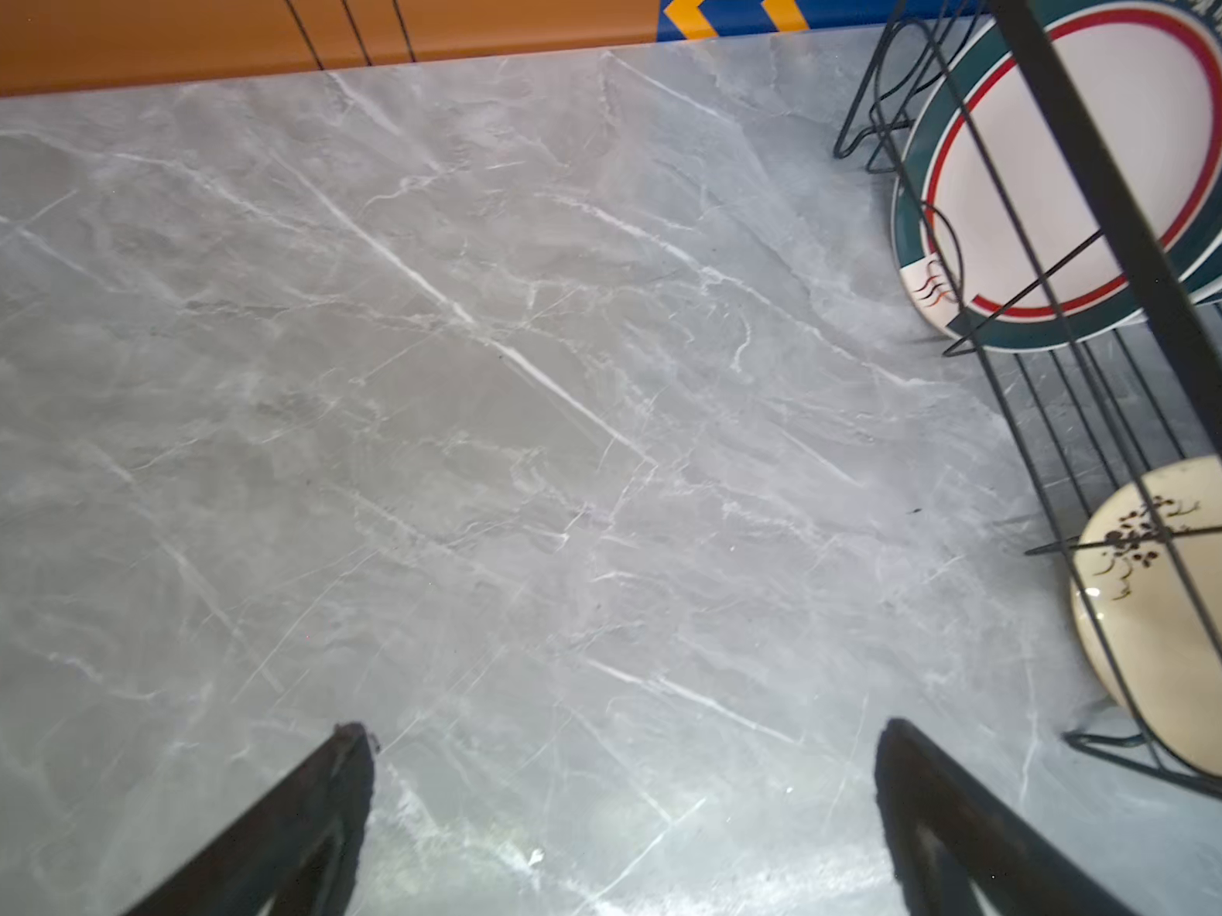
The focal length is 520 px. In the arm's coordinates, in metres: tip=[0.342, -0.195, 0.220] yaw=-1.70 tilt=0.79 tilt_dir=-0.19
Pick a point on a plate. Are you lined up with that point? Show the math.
Plate: pixel (1174, 69)
Going straight down, the gripper lands at: (601, 680)
Error right in the picture ≈ 0.258 m
Error up in the picture ≈ 0.248 m
Picture right, in the arm's axes = (cos(yaw), sin(yaw)) = (cos(-1.70), sin(-1.70)) = (-0.129, -0.992)
Picture up, in the arm's axes = (-sin(yaw), cos(yaw)) = (0.992, -0.129)
Move = error right × picture right + error up × picture up = 0.258 × (-0.129, -0.992) + 0.248 × (0.992, -0.129) = (0.213, -0.288) m
New position = tip + move = (0.342, -0.195) + (0.213, -0.288) = (0.555, -0.483) m
Length of the move = √(0.213² + (-0.288)²) = 0.358 m
Lined up (within 0.02 m)? 0.358 ≥ 0.02, so no
